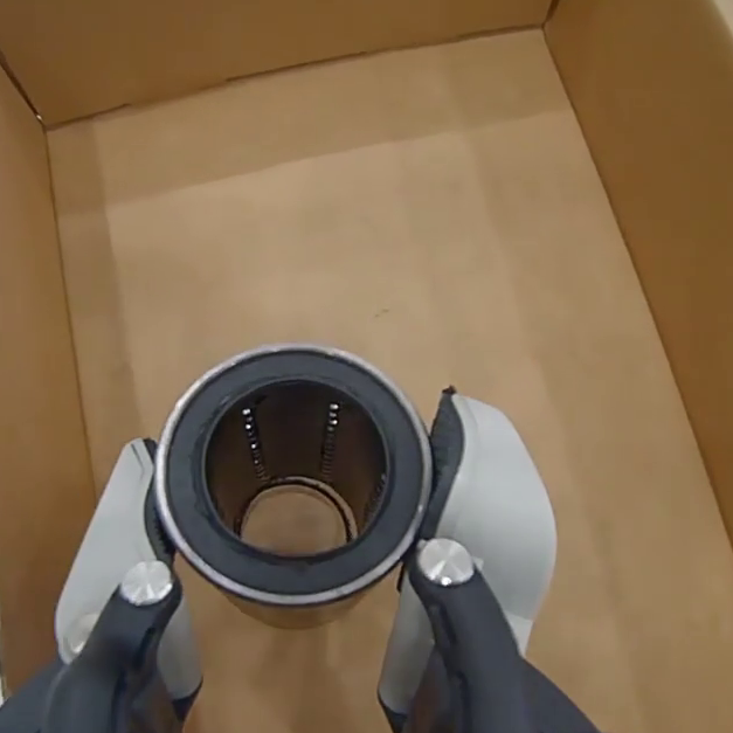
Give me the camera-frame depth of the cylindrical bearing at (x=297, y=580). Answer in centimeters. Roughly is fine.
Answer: 10 centimeters from the camera.
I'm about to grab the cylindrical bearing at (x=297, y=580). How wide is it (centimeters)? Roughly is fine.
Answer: My estimate is 5 centimeters.
